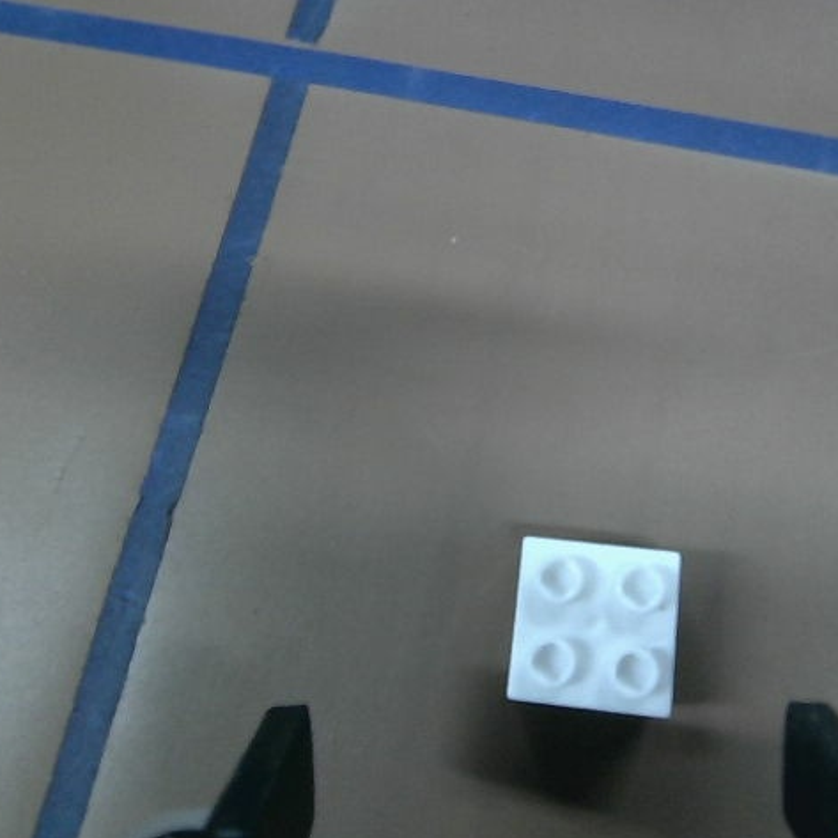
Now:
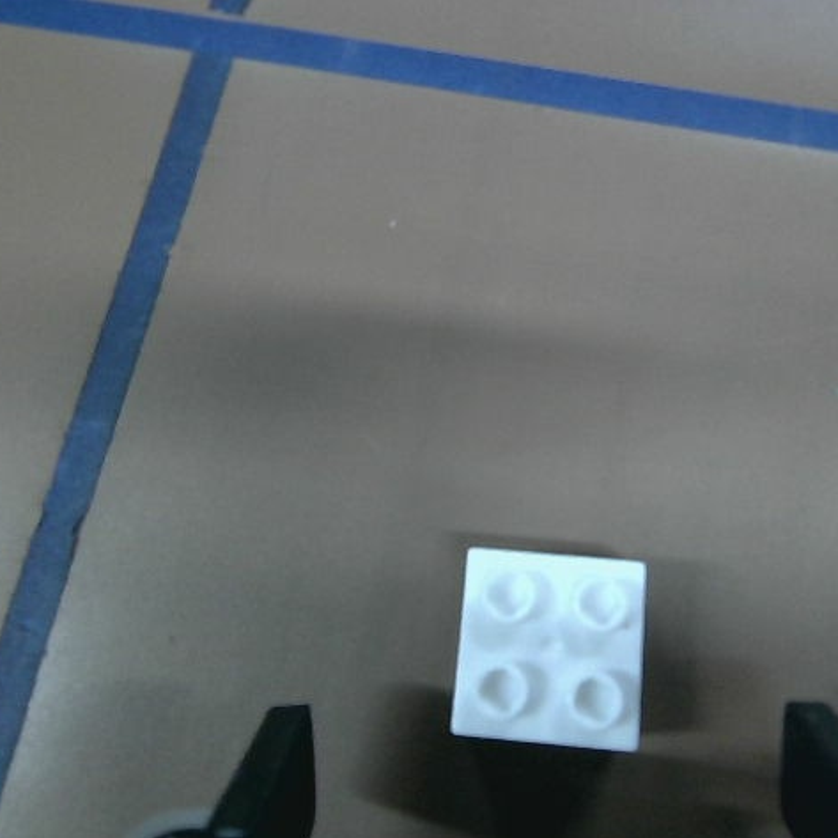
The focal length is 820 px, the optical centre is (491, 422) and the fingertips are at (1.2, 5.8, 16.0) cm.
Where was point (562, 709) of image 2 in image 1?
[604, 679]
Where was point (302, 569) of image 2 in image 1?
[371, 551]
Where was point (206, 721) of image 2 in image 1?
[286, 684]
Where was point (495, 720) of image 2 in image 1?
[546, 687]
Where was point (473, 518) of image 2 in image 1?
[527, 507]
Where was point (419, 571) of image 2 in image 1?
[477, 554]
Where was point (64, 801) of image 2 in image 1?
[161, 751]
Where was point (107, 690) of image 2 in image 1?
[198, 654]
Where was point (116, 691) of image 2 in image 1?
[206, 656]
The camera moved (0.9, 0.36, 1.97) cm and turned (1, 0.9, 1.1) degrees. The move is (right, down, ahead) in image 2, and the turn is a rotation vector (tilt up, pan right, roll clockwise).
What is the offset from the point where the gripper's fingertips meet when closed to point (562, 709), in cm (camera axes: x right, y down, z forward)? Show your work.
In image 1: (604, 679)
Lens distortion: small
Without the rotation = (604, 679) rotated by (-1, -0.9, -1.1) degrees = (597, 692)
Disparity in x = 597 - 562 = 35 px
Pixels from centre = 597 - 491 = 106 px
Depth = (focal length · move right - pixels from centre · move ahead) / disparity = (820 · 0.9 - 106 · 1.97) / 35 = (738 - 208.82) / 35 = 529.18 / 35 = 15.1 cm
Right of the camera = (x - centre x) · depth / focal length = (562 - 491) · 15.1 / 820 = 1.3 cm
Down from the camera = (y - centre y) · depth / focal length = (709 - 422) · 15.1 / 820 = 5.3 cm
From the fingertips = (right, down, depth) - fingertips = (1.3, 5.3, 15.1) - (1.2, 5.8, 16.0) = (0.1, -0.5, -0.9) cm
Would the fingertips close on that exact spot? yes
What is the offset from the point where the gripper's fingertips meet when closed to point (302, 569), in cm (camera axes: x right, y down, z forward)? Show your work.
In image 1: (371, 551)
Lens distortion: small
Without the rotation = (371, 551) rotated by (-1, -0.9, -1.1) degrees = (360, 568)
Disparity in x = 360 - 302 = 58 px
Pixels from centre = 360 - 491 = -131 px
Depth = (focal length · move right - pixels from centre · move ahead) / disparity = (820 · 0.9 - (-131) · 1.97) / 58 = (738 - (-258.07)) / 58 = 996.07 / 58 = 17.2 cm
Right of the camera = (x - centre x) · depth / focal length = (302 - 491) · 17.2 / 820 = -4.0 cm
Down from the camera = (y - centre y) · depth / focal length = (569 - 422) · 17.2 / 820 = 3.1 cm
From the fingertips = (right, down, depth) - fingertips = (-4.0, 3.1, 17.2) - (1.2, 5.8, 16.0) = (-5.2, -2.7, 1.2) cm
Would the fingertips close on that exact spot? no
